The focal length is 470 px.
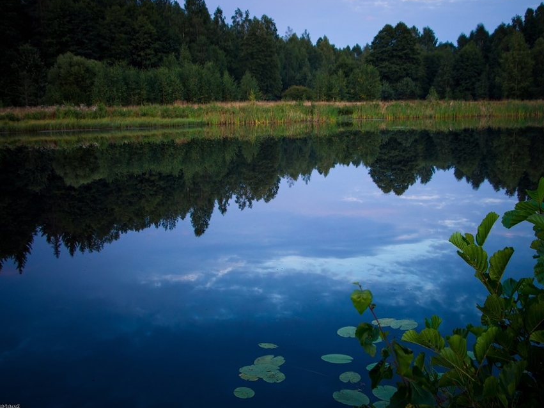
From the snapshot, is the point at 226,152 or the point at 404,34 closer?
the point at 226,152

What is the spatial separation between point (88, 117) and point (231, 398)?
25.0m

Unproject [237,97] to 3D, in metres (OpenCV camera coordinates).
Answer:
(-3.09, -9.55, 42.43)

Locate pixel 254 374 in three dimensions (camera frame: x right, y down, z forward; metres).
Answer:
(-0.10, 0.92, 2.55)

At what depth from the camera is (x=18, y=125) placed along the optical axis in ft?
72.9

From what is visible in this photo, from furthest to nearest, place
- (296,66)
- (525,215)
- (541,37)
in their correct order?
(296,66), (541,37), (525,215)

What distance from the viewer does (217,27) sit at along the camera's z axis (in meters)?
63.7

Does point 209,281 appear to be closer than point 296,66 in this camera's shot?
Yes

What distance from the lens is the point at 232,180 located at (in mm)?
8529

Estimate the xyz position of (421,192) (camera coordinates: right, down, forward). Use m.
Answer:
(2.34, -0.18, 7.34)

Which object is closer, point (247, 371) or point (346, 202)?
point (247, 371)

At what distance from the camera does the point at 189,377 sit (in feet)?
8.39

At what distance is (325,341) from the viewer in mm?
2858

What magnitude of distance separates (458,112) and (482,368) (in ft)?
99.1

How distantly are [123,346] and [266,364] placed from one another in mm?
951

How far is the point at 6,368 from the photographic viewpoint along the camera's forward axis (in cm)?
275

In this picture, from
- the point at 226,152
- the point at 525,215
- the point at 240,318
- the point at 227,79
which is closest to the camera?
the point at 525,215

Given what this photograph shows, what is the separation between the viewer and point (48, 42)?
43.1 meters

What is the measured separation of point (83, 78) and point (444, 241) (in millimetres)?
32139

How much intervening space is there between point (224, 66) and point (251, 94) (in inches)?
965

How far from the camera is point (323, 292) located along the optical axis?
360cm

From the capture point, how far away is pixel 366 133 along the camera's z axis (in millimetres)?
18491

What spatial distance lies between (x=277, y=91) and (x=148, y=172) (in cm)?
5081
